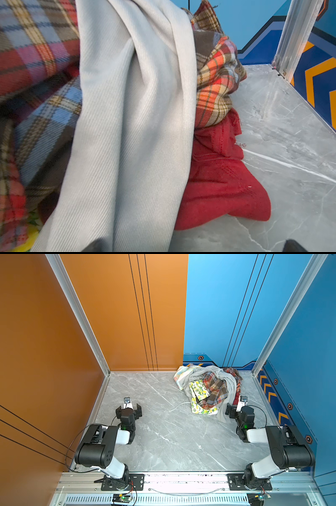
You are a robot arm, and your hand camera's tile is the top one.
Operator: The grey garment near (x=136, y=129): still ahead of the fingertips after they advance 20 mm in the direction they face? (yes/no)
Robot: Yes
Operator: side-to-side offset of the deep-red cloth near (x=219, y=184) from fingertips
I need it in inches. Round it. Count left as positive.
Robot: -1
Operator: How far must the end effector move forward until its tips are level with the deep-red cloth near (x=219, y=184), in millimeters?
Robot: 75
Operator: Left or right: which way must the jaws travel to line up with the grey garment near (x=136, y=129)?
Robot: left
